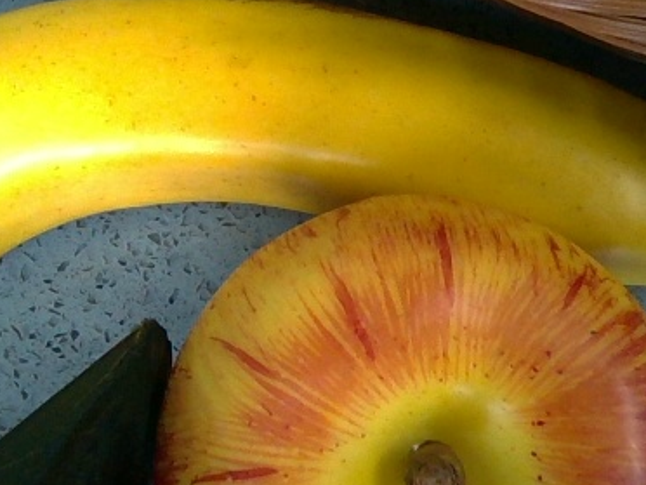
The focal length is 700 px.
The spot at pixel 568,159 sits 121 millimetres from the camera.
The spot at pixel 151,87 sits 125 millimetres from the camera.
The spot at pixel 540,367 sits 75 millimetres from the camera.
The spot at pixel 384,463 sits 76 millimetres from the camera.
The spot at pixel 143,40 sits 127 millimetres from the camera.
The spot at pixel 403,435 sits 76 millimetres from the camera.
